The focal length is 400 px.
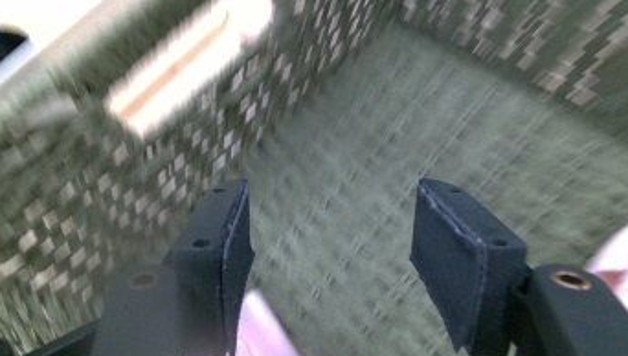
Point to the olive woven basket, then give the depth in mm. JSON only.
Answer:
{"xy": [478, 76], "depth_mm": 223}

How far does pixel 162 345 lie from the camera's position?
5.4 centimetres

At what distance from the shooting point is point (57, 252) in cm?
16.8

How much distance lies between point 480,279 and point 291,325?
0.133 m

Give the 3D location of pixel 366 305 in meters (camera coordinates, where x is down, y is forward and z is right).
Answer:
(0.059, 0.185, 0.024)

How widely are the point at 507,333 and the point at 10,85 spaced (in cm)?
23.2

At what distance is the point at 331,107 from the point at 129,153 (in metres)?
0.114

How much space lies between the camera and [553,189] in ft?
0.629

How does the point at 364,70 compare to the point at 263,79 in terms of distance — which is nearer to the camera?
the point at 263,79

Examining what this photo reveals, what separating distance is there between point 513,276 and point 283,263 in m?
0.140

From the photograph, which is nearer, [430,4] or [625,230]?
[625,230]

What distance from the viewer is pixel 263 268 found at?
0.200 meters

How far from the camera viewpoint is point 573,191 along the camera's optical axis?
0.623 feet

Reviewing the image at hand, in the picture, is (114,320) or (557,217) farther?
(557,217)

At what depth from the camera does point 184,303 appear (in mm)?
72

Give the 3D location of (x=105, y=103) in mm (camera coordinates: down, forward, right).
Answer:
(-27, 140, -75)

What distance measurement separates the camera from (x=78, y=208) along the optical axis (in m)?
0.161

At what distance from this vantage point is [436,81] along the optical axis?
0.226 meters
